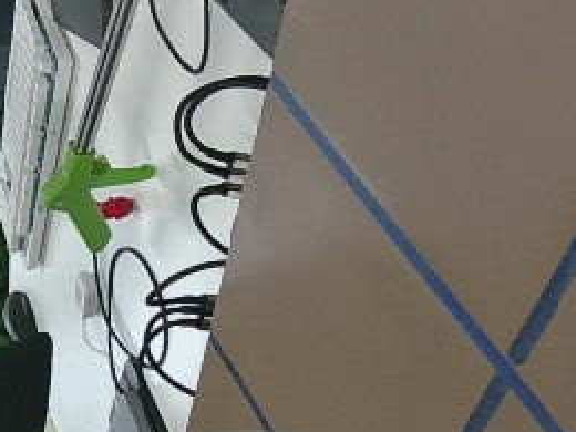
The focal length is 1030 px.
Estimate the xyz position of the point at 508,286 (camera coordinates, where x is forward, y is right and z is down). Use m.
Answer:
(0.487, 0.101, 0.033)

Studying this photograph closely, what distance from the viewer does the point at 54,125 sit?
122.5 cm

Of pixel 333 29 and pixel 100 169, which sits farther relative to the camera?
pixel 100 169

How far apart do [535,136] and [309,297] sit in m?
0.230

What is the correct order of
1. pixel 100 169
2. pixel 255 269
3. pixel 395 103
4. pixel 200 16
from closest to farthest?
pixel 395 103 → pixel 255 269 → pixel 200 16 → pixel 100 169

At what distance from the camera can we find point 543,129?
451 mm

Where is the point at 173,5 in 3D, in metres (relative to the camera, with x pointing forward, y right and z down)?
(0.901, -0.099, -0.181)

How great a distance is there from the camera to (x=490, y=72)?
1.542 feet

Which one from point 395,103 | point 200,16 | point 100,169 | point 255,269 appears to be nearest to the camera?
point 395,103

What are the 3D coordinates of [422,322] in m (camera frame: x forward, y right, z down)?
(0.551, 0.070, 0.056)

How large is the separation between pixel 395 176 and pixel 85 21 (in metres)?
0.624

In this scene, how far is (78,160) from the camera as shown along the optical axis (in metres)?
0.942

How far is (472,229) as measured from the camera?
19.73 inches

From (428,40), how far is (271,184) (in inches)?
7.36

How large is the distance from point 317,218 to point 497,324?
0.508 feet

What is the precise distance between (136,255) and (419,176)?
0.621 m

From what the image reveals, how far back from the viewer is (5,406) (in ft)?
3.280

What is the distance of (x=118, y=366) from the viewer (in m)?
1.231

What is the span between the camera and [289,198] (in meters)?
0.646

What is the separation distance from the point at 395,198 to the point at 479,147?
7.5cm

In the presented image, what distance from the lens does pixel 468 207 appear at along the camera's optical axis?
1.644ft

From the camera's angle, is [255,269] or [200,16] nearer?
[255,269]
